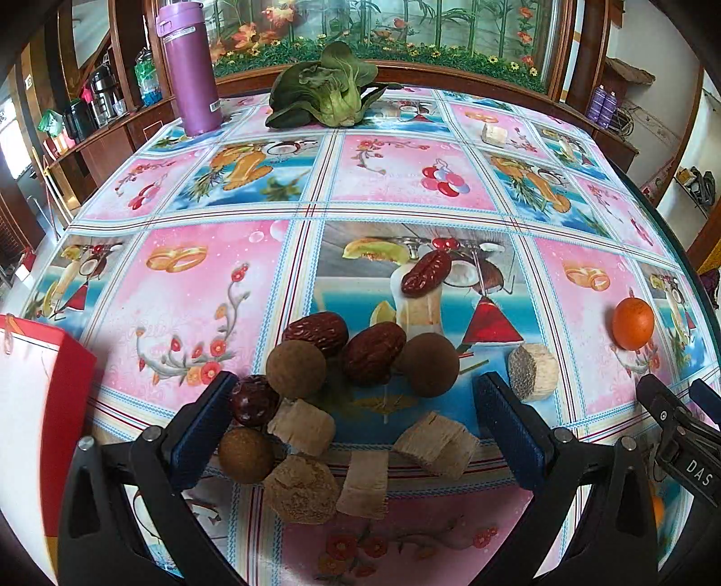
nearest pick (the spot at (527, 317), the spot at (224, 495)) ... the spot at (224, 495)
the spot at (154, 141)/the spot at (158, 384) closer to camera ... the spot at (158, 384)
the spot at (408, 425) camera depth ... 10.3 centimeters
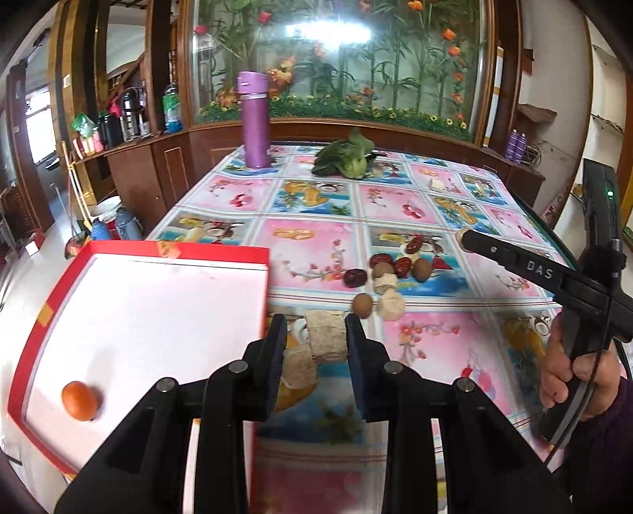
nearest pick (the spot at (424, 239), the spot at (133, 140)) ... the spot at (424, 239)
the spot at (188, 121)/the spot at (395, 324) closer to camera ... the spot at (395, 324)
the spot at (516, 338) camera depth ... 19.6 centimeters
